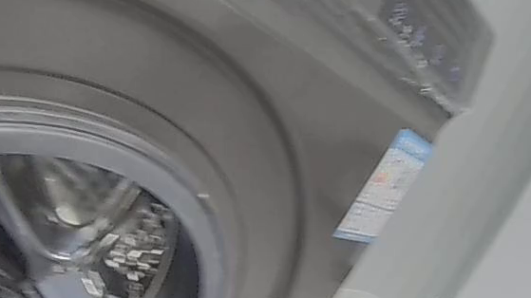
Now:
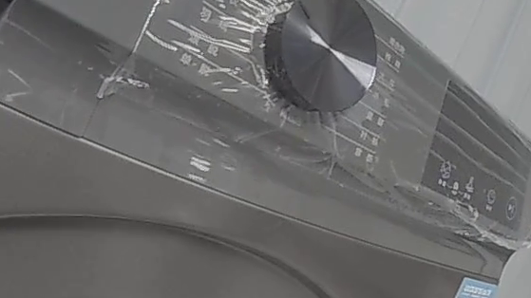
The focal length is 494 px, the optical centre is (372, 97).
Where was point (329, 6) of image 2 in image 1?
out of view
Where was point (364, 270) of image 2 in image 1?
[312, 92]
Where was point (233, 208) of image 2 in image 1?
out of view
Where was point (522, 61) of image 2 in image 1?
out of view
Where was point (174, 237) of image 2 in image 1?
[138, 17]
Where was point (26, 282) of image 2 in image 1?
out of view
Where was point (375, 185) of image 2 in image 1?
[334, 5]
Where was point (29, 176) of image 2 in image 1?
out of view
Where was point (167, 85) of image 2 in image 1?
out of view
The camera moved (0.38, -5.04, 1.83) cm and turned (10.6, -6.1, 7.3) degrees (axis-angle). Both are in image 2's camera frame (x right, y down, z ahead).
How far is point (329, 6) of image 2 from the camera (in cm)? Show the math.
Match in image 1: out of view, so can't triangulate
Depth by eye ≈ 23.5 cm
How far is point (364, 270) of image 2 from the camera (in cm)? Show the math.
Match in image 1: (312, 92)
Lens distortion: too large to triangulate
Depth by eye ≈ 30.3 cm
